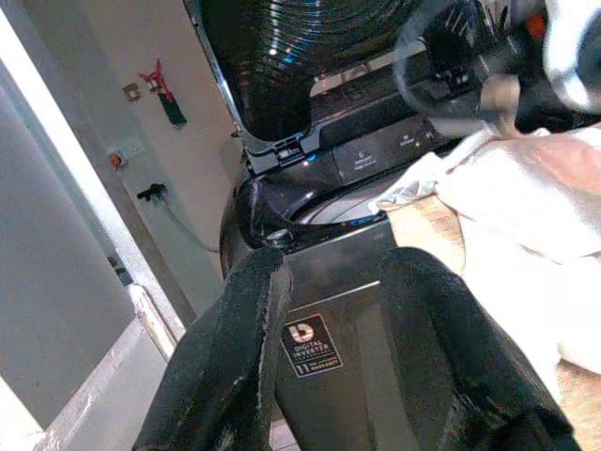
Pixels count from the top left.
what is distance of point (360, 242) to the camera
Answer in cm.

Looks like 33.2 centimetres.

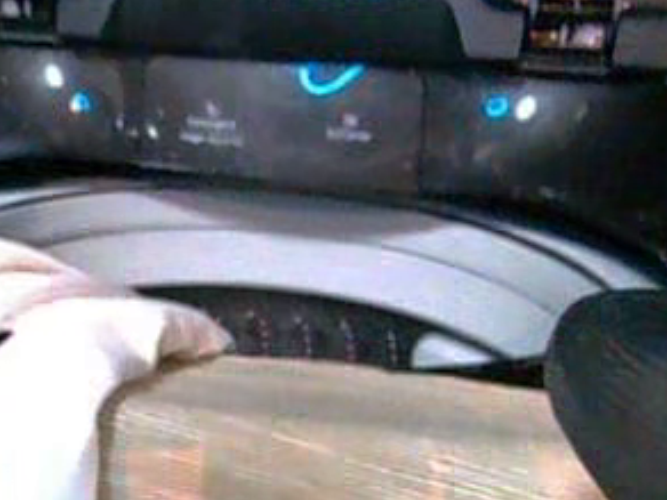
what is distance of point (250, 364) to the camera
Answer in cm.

Looks like 20.0 centimetres.

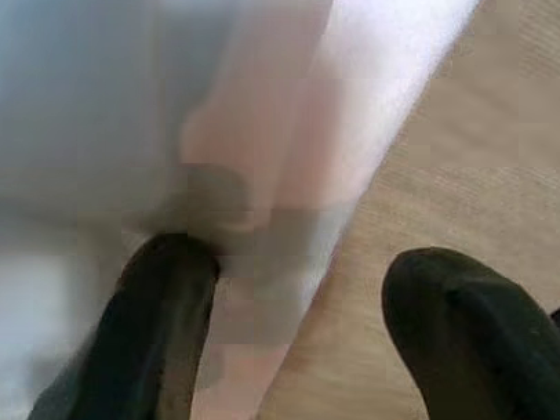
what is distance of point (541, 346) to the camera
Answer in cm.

Looks like 6.6 centimetres.

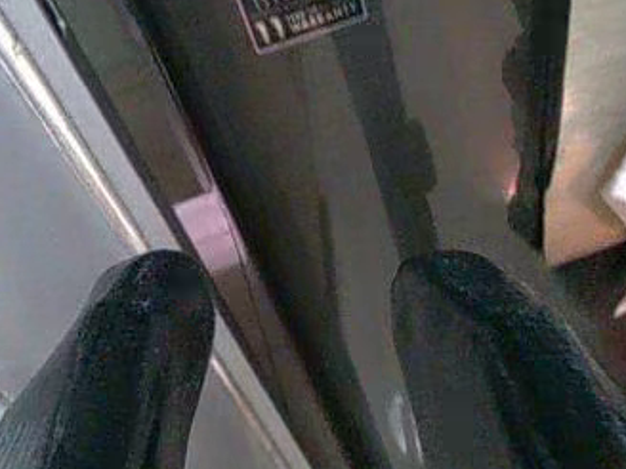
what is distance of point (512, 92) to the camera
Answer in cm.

Looks like 35.8 centimetres.

